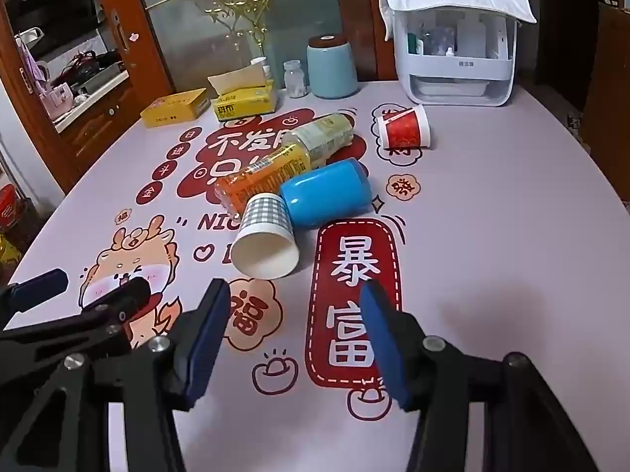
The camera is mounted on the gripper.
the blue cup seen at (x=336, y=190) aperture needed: 6 cm
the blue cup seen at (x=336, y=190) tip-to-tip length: 10 cm
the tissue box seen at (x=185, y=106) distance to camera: 70 cm
